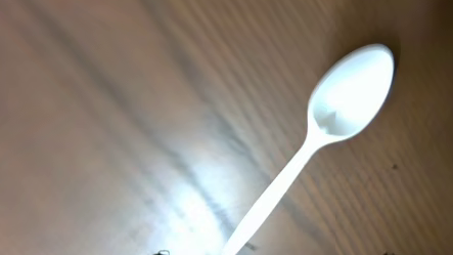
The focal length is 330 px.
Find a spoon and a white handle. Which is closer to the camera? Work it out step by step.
Spoon: at (348, 96), depth: about 19.1 cm
White handle: at (268, 200), depth: about 22.0 cm
Depths: 19.1 < 22.0
Closer: spoon
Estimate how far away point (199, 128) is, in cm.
21.4
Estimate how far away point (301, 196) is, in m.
0.22
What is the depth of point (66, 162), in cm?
22.7
